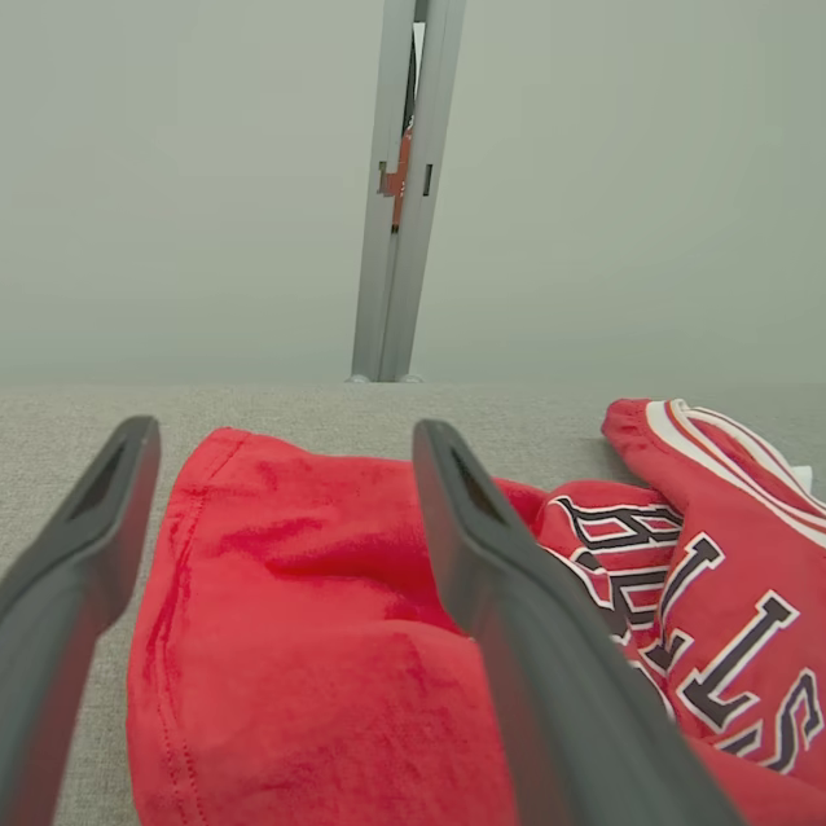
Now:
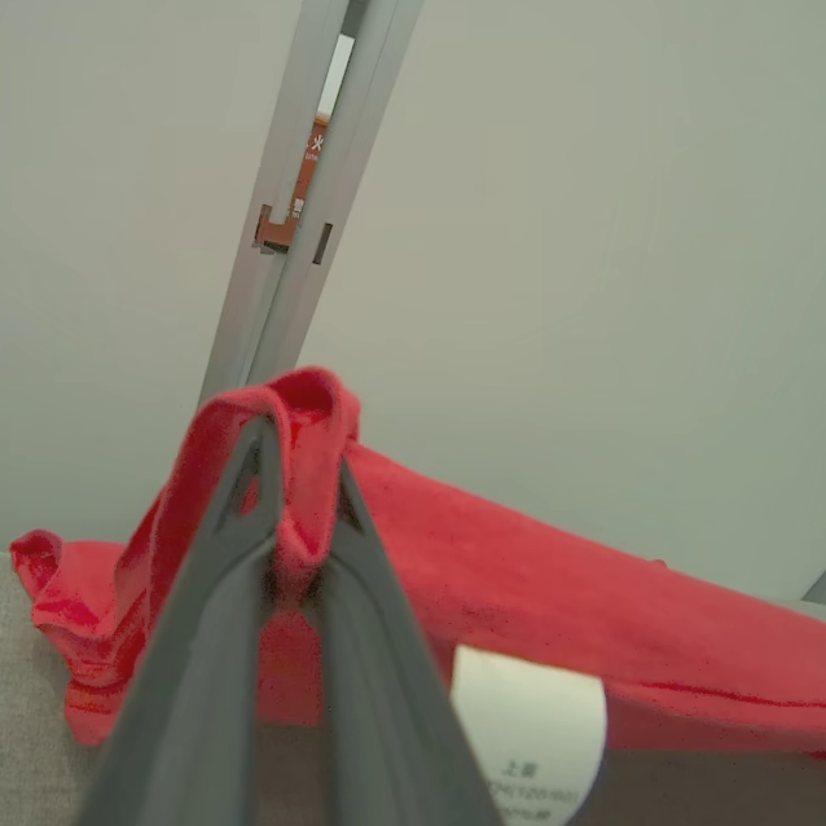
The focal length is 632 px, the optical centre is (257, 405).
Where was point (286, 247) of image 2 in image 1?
[402, 189]
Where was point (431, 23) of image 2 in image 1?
[478, 4]
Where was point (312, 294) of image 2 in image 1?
[427, 217]
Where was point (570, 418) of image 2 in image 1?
[667, 282]
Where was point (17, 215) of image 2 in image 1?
[219, 203]
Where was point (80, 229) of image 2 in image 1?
[260, 204]
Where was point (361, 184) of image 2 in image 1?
[449, 129]
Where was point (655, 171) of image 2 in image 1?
[690, 62]
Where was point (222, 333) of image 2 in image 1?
[365, 259]
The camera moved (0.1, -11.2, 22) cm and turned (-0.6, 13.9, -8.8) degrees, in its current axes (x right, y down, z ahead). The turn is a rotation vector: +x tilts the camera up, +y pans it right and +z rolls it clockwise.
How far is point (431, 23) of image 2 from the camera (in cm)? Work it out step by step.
In image 1: (478, 4)
Lens distortion: too large to triangulate
Depth ≈ 45.1 cm
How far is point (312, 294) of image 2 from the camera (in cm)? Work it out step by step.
In image 1: (427, 217)
Lens distortion: small
Without the rotation = (427, 217) rotated by (0.6, -13.9, 8.8) degrees = (297, 233)
Disparity in y = 233 - 294 = -61 px
Pixels from centre = 233 - 405 = -172 px
Depth = (focal length * move down - pixels from centre * move ahead) / disparity = (632 * (-11.2) - (-172) * 22) / (-61) = (-7078.4 - (-3784)) / (-61) = -3294.4 / (-61) = 54.0 cm
